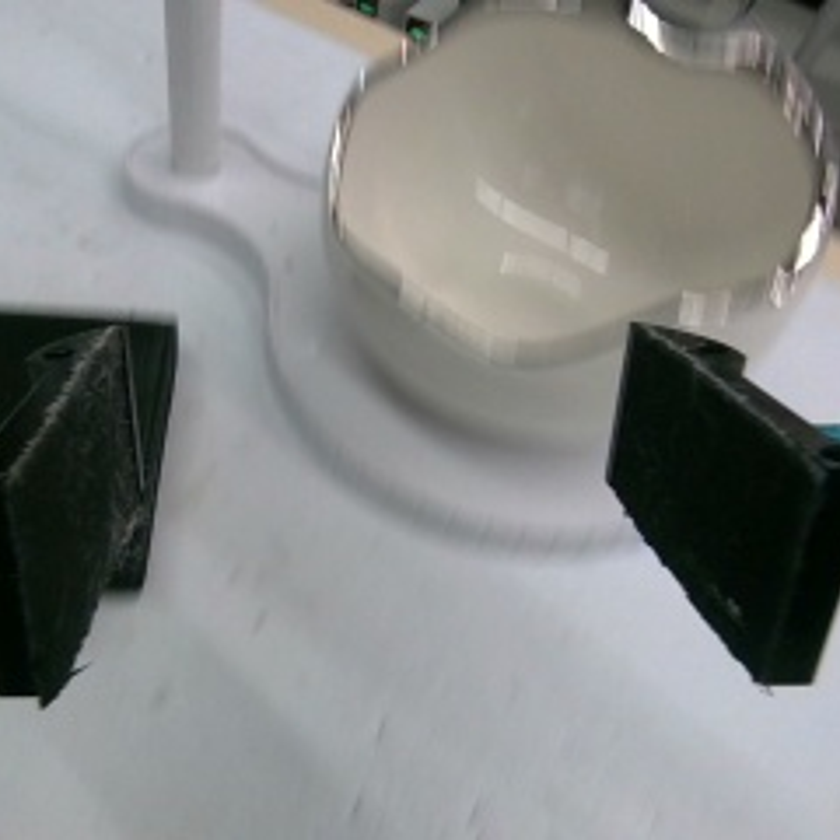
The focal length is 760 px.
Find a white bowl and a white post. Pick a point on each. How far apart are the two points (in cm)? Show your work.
White bowl: at (579, 183), depth: about 25.6 cm
White post: at (187, 89), depth: about 28.1 cm
Gap across the image: about 14.3 cm
Depth gap = 28.1 - 25.6 = 2.5 cm
Distance = sqrt(gap across the image^2 + depth gap^2) = sqrt(14.3^2 + 2.5^2) = 14.5 cm
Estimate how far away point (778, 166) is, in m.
0.188
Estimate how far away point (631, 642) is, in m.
0.212
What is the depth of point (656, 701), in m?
0.202
